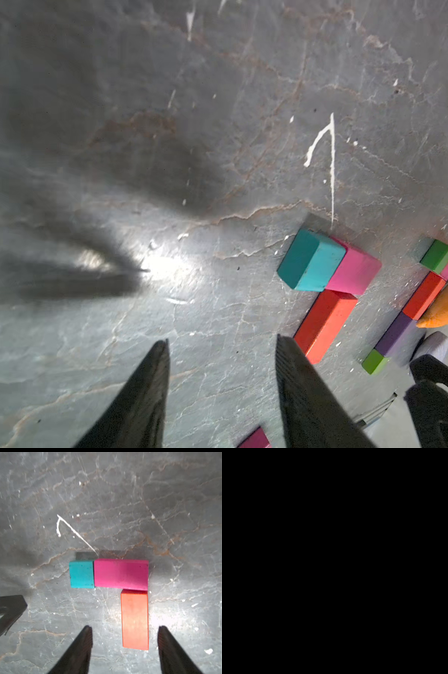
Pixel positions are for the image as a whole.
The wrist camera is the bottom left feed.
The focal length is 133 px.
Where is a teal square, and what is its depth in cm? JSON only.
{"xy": [81, 575], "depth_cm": 15.2}
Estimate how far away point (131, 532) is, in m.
0.150
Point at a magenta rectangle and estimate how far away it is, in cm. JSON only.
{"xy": [121, 573], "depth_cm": 14.3}
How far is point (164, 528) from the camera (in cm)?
14.3
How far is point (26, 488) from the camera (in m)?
0.169
